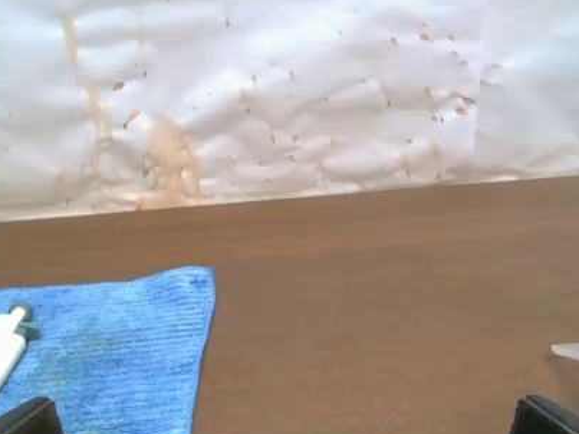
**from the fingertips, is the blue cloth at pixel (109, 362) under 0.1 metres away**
No.

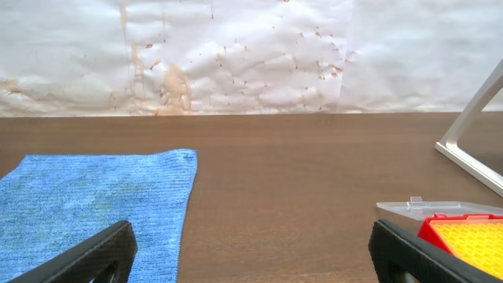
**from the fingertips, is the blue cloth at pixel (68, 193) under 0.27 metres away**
No.

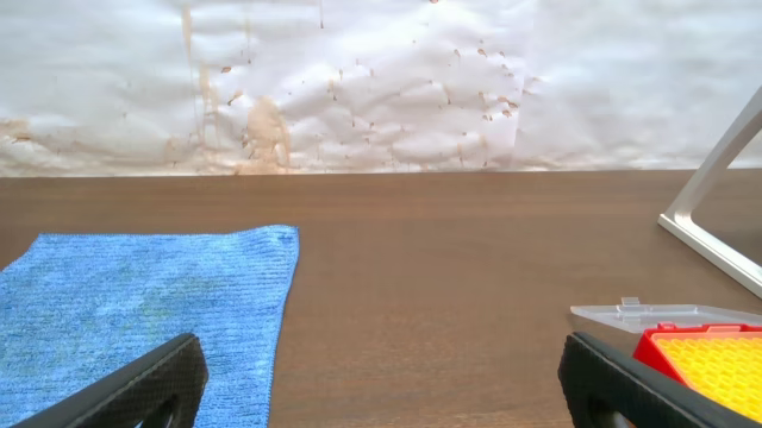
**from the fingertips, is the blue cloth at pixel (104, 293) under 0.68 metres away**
Yes.

